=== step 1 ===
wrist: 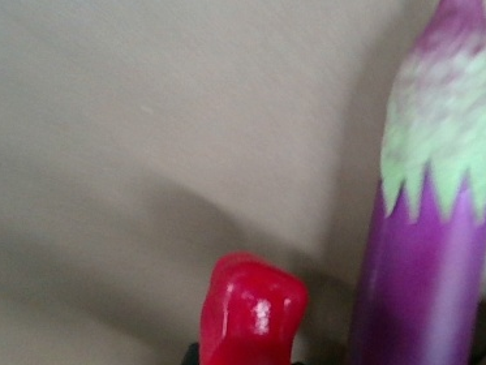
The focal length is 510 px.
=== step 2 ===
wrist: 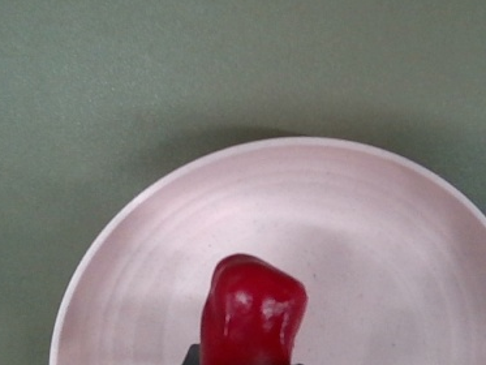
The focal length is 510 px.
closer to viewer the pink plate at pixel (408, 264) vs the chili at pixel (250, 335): chili
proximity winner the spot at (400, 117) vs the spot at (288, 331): spot at (288, 331)
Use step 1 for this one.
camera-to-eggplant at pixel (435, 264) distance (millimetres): 131
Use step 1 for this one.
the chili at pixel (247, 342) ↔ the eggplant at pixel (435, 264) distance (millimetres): 54
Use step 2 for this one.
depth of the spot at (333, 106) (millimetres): 214
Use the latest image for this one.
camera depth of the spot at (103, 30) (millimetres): 213
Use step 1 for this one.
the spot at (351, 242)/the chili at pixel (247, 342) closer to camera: chili at pixel (247, 342)
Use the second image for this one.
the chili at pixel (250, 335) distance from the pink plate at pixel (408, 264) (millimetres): 105
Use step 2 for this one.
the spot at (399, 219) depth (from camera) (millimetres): 206
